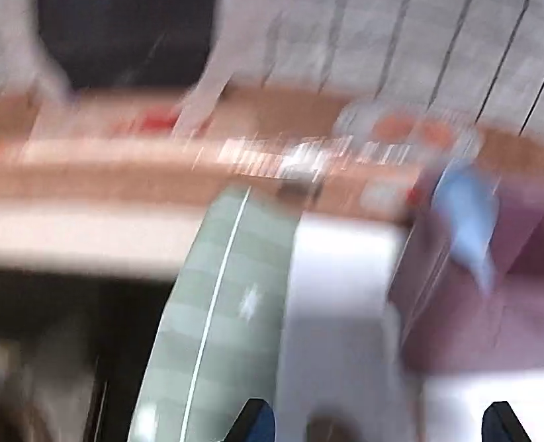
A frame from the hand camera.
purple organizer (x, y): (534, 308)
